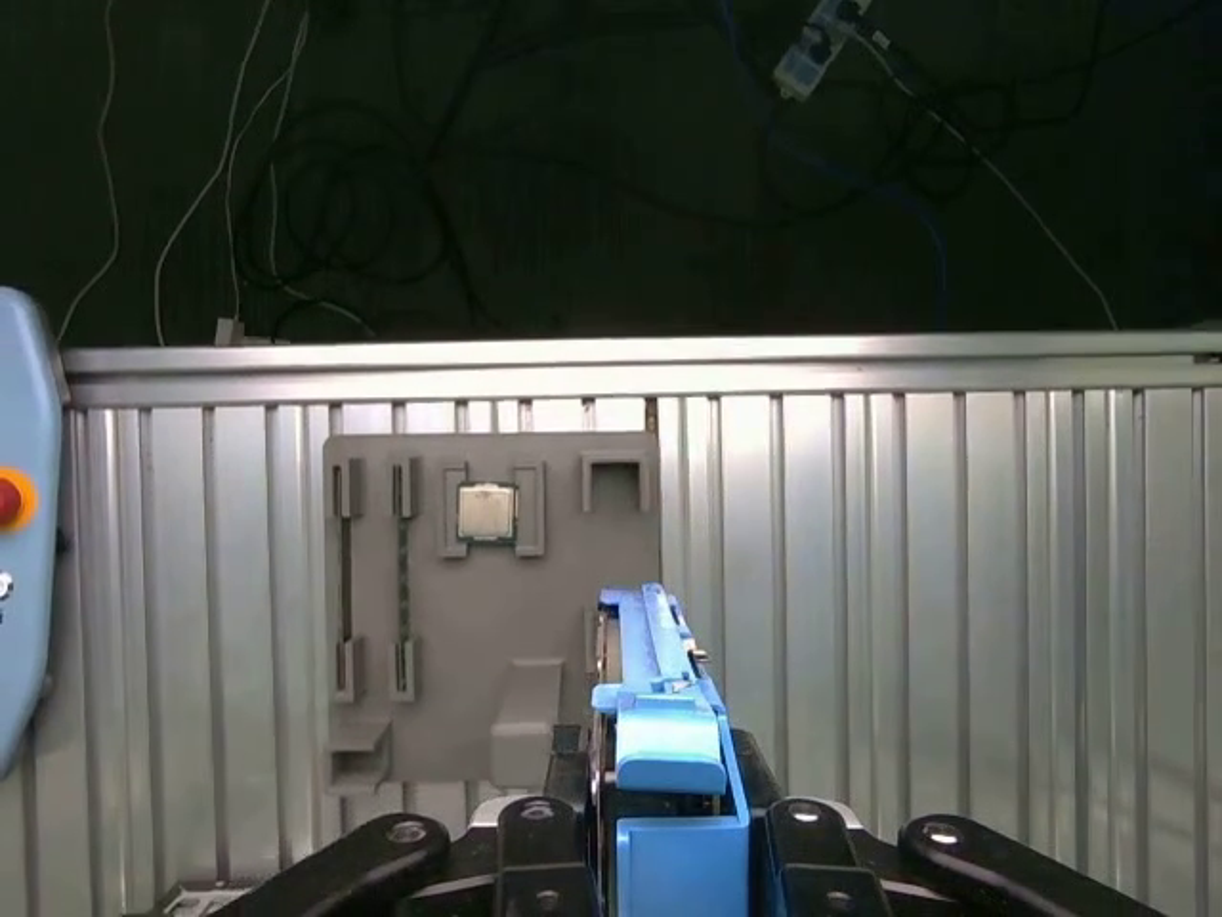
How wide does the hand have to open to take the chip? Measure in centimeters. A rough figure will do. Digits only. 3
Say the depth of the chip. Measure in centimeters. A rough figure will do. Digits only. 46
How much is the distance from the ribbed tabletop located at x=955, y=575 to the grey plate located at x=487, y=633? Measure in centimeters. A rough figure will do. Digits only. 30
